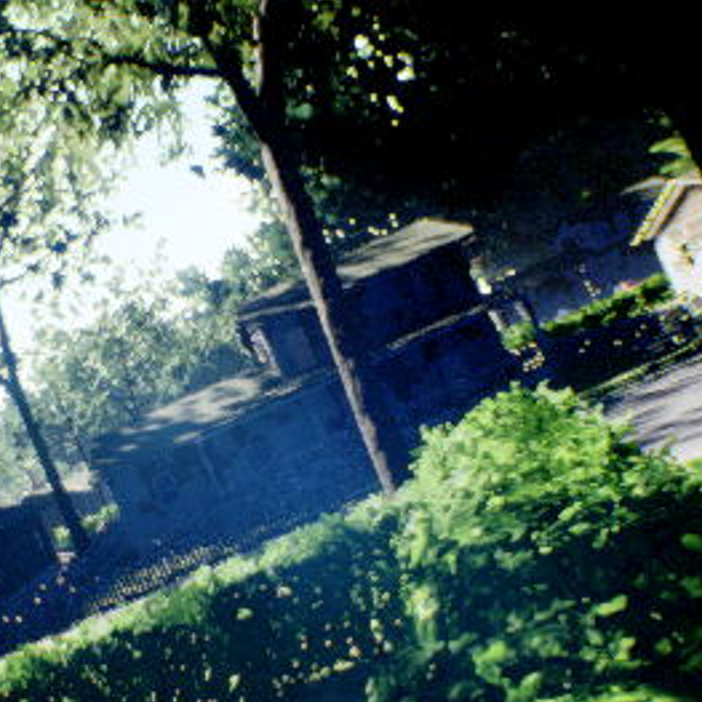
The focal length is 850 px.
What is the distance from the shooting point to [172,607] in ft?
39.9

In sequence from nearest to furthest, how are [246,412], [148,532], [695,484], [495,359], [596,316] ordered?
[695,484] < [246,412] < [148,532] < [495,359] < [596,316]

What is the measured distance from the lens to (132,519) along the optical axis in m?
40.1

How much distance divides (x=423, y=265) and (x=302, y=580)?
106ft

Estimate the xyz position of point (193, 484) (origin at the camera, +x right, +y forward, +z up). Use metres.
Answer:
(-7.78, 40.70, -6.57)

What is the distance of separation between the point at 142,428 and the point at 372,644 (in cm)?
3299

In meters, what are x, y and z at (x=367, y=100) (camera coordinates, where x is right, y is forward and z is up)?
(0.25, 31.07, 8.52)

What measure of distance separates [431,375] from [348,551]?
3039 cm

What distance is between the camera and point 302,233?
16893 millimetres

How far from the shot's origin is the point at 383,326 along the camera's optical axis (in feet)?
140

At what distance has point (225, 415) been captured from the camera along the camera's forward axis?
135 feet

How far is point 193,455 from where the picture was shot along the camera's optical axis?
4082cm

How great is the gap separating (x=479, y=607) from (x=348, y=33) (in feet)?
91.6

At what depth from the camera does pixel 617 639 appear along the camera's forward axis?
402cm

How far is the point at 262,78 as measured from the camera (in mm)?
17226

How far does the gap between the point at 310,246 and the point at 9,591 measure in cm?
3084

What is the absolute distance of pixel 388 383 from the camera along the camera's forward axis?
4253 centimetres

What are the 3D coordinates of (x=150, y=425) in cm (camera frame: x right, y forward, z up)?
(-1062, 4369, -397)

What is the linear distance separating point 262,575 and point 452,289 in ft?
105

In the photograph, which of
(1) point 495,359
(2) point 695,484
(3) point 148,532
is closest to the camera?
(2) point 695,484

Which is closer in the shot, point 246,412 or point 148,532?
point 246,412
